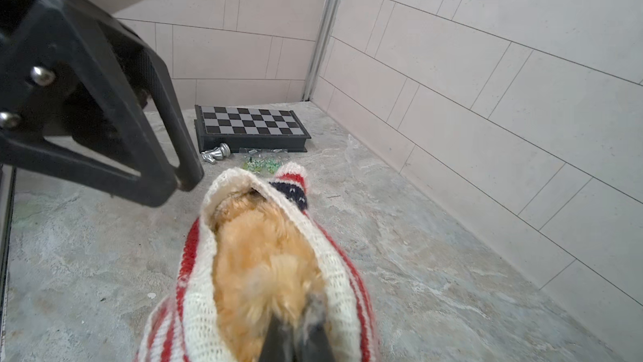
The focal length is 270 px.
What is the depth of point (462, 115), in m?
0.59
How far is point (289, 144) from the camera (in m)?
0.63
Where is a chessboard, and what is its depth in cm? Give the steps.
Position in the image: (239, 126)
Edge pixels: (195, 128), (306, 131)
Span in the image = √((306 − 195)² + (131 − 128)²) = 111 px
Physical span ≈ 25.1 cm
Depth = focal length × physical span / span in the image = 270 × 25.1 / 111 = 61.1 cm
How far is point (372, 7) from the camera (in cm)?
72.4
